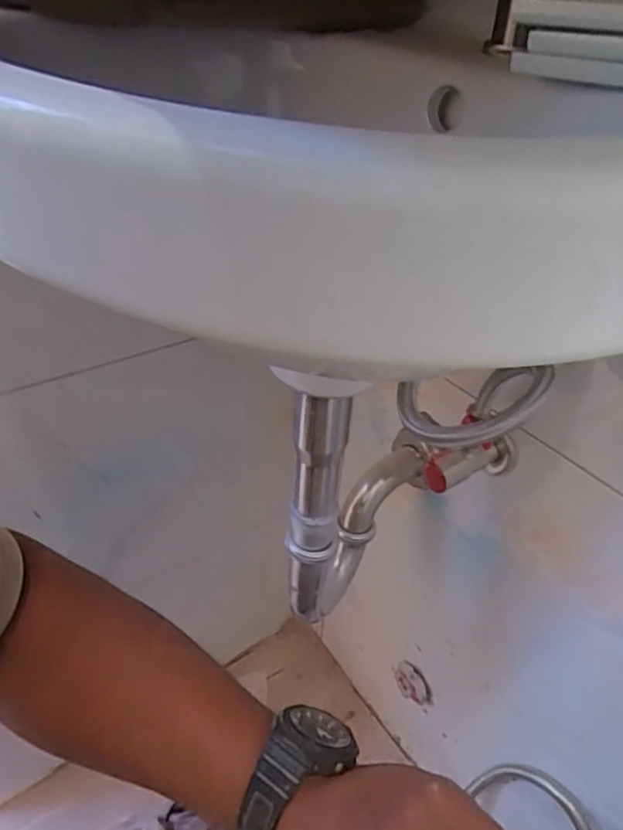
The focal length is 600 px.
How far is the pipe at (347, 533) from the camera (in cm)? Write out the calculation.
Edges: (330, 397), (314, 622)
Real span ≈ 19.2 cm
Span in pixels = √((330 − 314)² + (622 − 397)²) = 226 px
Depth = focal length × real span ÷ span in pixels = 600 × 19.2 ÷ 226 = 51.0 cm
